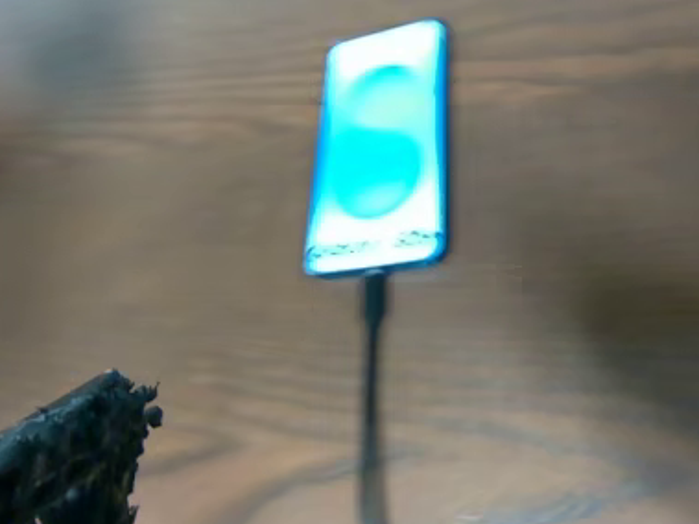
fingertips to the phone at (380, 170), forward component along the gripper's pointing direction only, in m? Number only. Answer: 0.219
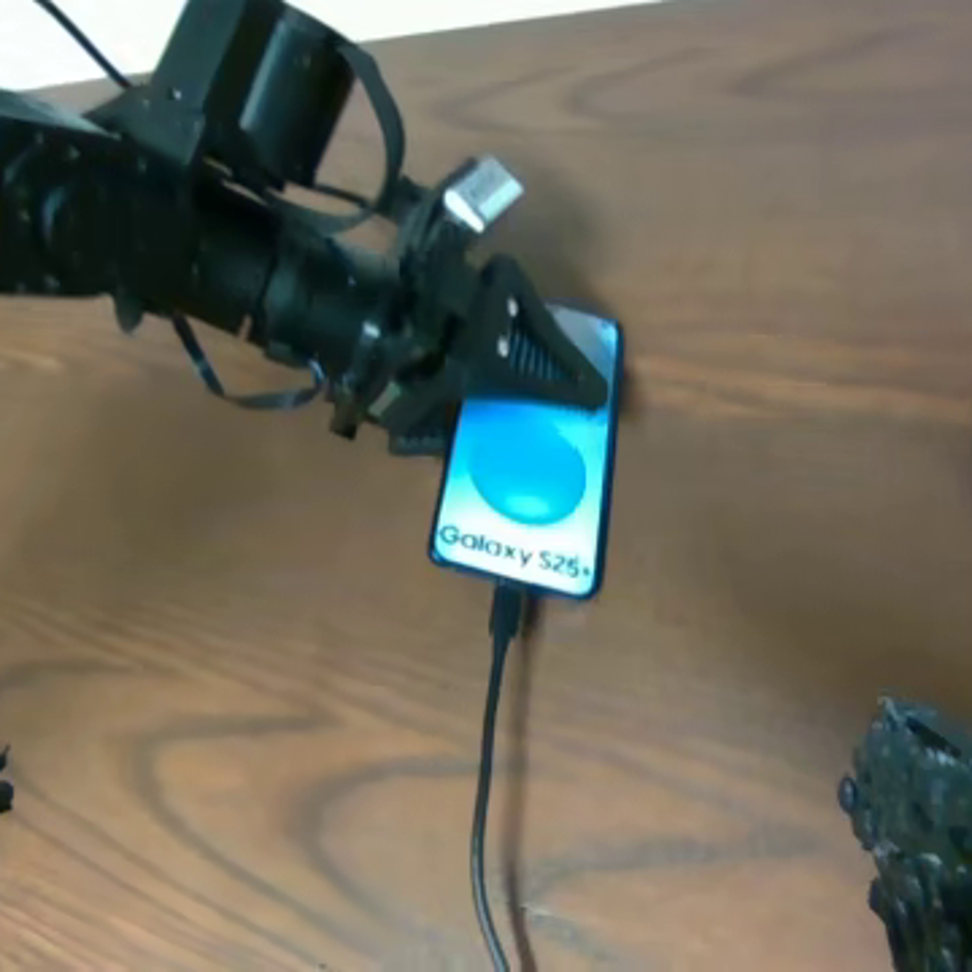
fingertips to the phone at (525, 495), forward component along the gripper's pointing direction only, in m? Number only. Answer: 0.284
